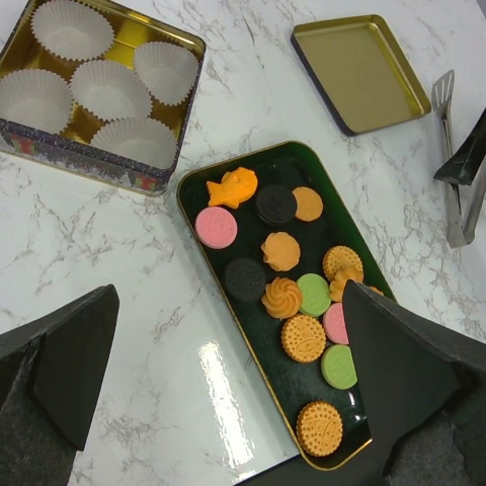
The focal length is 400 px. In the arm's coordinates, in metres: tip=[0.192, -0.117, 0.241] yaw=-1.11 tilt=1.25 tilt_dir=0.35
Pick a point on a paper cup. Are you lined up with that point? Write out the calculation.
Paper cup: pixel (167, 68)
Where the gripper would land if it went straight down: (147, 349)
Offset right in the image ≈ -0.004 m
Offset up in the image ≈ 0.290 m
Image right, in the arm's axes = (cos(yaw), sin(yaw)) = (cos(-1.11), sin(-1.11)) = (0.445, -0.896)
Image up, in the arm's axes = (-sin(yaw), cos(yaw)) = (0.896, 0.445)
Move = offset right · image right + offset up · image up = -0.004 · (0.445, -0.896) + 0.290 · (0.896, 0.445) = (0.258, 0.133) m
Target = tip + move = (0.192, -0.117) + (0.258, 0.133) = (0.450, 0.016) m
Distance to move = √(0.258² + 0.133²) = 0.290 m
Lined up (within 0.02 m)? 0.290 ≥ 0.02, so no
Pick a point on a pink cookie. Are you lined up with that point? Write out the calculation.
Pink cookie: pixel (217, 227)
Where the gripper would land if it went straight down: (147, 349)
Offset right in the image ≈ 0.059 m
Offset up in the image ≈ 0.121 m
Image right, in the arm's axes = (cos(yaw), sin(yaw)) = (cos(-1.11), sin(-1.11)) = (0.445, -0.896)
Image up, in the arm's axes = (-sin(yaw), cos(yaw)) = (0.896, 0.445)
Move = offset right · image right + offset up · image up = 0.059 · (0.445, -0.896) + 0.121 · (0.896, 0.445) = (0.135, 0.001) m
Target = tip + move = (0.192, -0.117) + (0.135, 0.001) = (0.327, -0.116) m
Distance to move = √(0.135² + 0.001²) = 0.135 m
Lined up (within 0.02 m)? 0.135 ≥ 0.02, so no
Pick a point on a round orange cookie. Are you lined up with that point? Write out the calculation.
Round orange cookie: pixel (320, 427)
Where the gripper would land if it went straight down: (147, 349)
Offset right in the image ≈ 0.164 m
Offset up in the image ≈ -0.069 m
Image right, in the arm's axes = (cos(yaw), sin(yaw)) = (cos(-1.11), sin(-1.11)) = (0.445, -0.896)
Image up, in the arm's axes = (-sin(yaw), cos(yaw)) = (0.896, 0.445)
Move = offset right · image right + offset up · image up = 0.164 · (0.445, -0.896) + (-0.069) · (0.896, 0.445) = (0.011, -0.178) m
Target = tip + move = (0.192, -0.117) + (0.011, -0.178) = (0.203, -0.295) m
Distance to move = √(0.011² + (-0.178)²) = 0.178 m
Lined up (within 0.02 m)? 0.178 ≥ 0.02, so no
